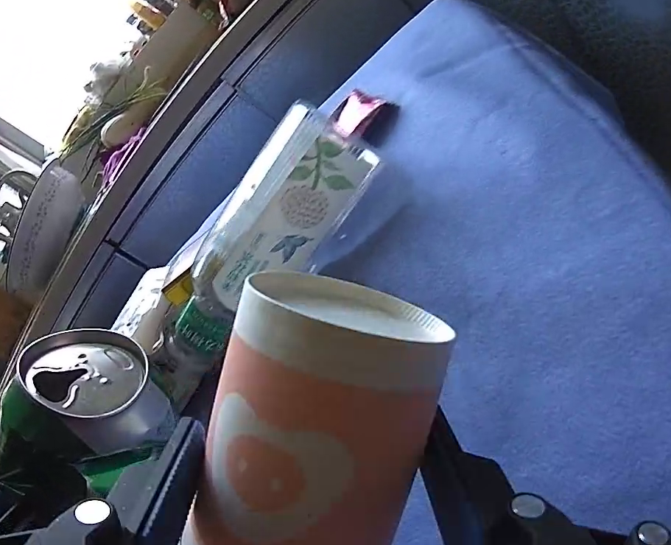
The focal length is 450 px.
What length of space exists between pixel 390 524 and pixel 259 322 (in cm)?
5.8

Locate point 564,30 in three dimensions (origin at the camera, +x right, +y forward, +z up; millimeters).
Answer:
(335, 536, 358)

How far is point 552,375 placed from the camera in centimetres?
13.8

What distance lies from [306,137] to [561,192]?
0.135 meters

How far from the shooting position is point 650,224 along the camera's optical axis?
130mm

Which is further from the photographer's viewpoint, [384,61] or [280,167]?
[384,61]

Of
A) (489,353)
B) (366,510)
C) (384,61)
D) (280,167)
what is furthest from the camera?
(384,61)

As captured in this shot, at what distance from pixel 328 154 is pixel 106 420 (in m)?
0.173

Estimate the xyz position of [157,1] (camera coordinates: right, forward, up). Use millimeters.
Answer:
(-505, 1092, 808)

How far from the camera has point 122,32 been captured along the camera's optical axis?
3.705ft

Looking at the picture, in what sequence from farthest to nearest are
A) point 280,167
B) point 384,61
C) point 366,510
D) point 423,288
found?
point 384,61 → point 280,167 → point 423,288 → point 366,510

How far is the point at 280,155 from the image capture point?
0.249 metres

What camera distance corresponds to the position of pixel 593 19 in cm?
46.4

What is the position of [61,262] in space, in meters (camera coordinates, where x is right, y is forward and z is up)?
(-0.582, 0.847, 0.032)

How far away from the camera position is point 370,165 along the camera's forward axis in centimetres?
25.4

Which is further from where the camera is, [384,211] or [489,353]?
[384,211]

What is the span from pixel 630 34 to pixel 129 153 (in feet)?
2.900

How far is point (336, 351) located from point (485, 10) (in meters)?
0.333

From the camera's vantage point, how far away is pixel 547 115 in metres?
0.191

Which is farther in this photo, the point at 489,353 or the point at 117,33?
the point at 117,33

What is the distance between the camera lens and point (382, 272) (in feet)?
0.747

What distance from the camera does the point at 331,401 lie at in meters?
0.087

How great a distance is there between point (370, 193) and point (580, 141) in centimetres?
13.3
